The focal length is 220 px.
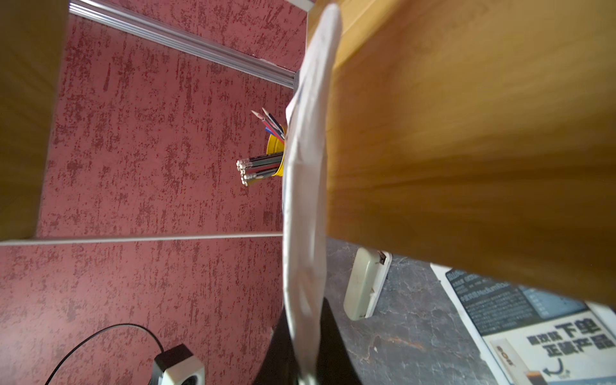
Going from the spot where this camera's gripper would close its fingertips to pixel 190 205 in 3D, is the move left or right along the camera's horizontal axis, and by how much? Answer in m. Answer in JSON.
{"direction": "left", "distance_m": 0.298}

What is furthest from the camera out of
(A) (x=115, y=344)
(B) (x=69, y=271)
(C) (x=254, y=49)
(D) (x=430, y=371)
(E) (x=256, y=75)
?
(E) (x=256, y=75)

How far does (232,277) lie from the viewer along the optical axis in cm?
60.7

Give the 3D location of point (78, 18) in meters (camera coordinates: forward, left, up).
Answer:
(0.475, 0.499, 0.350)

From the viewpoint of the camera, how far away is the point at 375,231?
116mm

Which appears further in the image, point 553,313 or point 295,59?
point 295,59

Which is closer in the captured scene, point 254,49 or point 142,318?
point 142,318

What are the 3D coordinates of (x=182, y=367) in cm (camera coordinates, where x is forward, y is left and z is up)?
(20.9, 11.8, -16.1)

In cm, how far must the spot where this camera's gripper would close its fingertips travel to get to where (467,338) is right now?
21.9

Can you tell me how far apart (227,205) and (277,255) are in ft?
0.688

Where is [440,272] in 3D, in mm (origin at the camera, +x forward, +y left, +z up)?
(235, -148, -86)

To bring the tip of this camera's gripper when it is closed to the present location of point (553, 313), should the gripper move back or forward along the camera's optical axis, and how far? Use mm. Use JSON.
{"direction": "forward", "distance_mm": 67}

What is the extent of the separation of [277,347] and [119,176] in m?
0.604

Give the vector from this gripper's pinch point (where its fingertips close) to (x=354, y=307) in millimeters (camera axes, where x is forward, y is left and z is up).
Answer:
(206, -69, -105)

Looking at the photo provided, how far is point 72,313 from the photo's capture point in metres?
0.452

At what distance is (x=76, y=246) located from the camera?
1.504ft

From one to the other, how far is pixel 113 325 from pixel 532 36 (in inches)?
27.42

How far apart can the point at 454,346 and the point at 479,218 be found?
225 millimetres

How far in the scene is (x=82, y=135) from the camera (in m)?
0.471

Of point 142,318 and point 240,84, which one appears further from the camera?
point 240,84

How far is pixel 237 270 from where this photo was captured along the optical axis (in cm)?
61.4

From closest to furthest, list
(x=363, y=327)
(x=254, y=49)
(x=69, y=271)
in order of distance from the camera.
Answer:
(x=363, y=327) < (x=69, y=271) < (x=254, y=49)

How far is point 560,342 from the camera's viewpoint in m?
0.159

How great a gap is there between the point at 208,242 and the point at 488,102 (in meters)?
0.622

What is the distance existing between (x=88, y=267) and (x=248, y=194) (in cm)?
37.7

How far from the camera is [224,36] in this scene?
562mm

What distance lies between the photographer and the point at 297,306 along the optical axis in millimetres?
82
